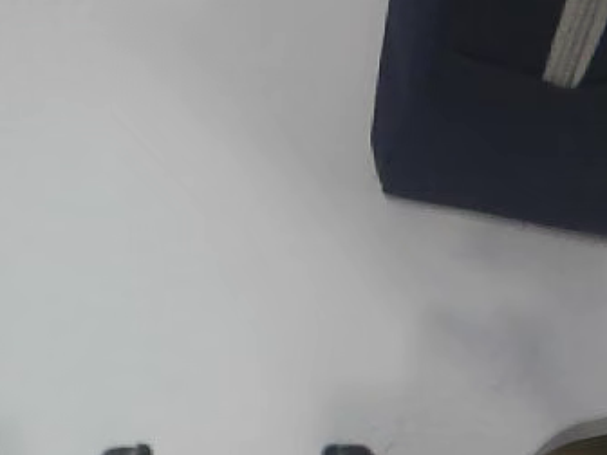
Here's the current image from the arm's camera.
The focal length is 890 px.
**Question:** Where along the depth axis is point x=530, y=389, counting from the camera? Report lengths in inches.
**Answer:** 15.2

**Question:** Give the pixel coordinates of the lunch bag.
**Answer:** x=544, y=71

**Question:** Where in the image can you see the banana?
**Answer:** not found

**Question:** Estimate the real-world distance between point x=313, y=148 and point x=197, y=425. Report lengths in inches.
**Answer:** 6.7

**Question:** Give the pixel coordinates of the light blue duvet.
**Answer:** light blue duvet not found

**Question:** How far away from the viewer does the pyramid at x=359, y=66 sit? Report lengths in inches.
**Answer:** no pyramid visible

